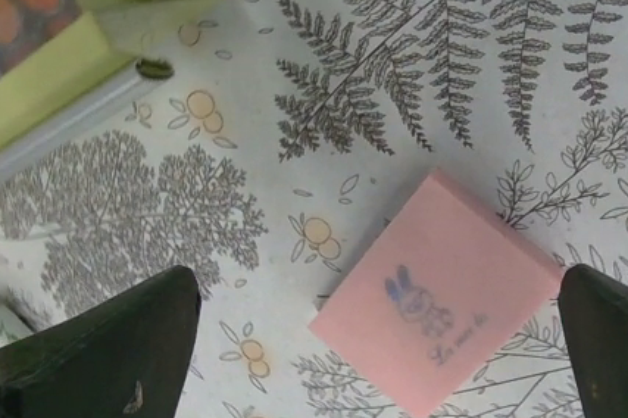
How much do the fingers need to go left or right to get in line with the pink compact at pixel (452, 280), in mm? 22 mm right
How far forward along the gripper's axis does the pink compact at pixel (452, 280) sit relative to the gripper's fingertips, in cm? 2.6 cm
